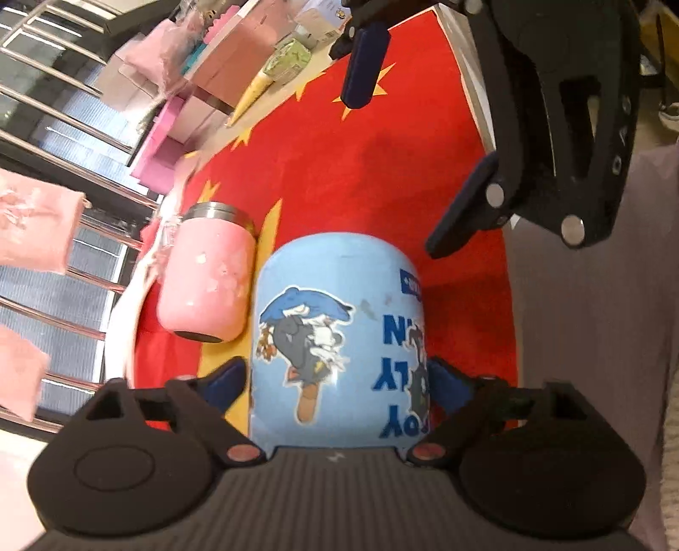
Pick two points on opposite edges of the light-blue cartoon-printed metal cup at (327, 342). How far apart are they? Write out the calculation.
Real span ~ 6.6 cm
Edges: (252, 342), (424, 344)
Span in the image = sqrt((424 - 252)**2 + (344 - 342)**2) = 172 px
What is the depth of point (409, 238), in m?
0.176
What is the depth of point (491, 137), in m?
0.156
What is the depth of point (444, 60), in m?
0.200
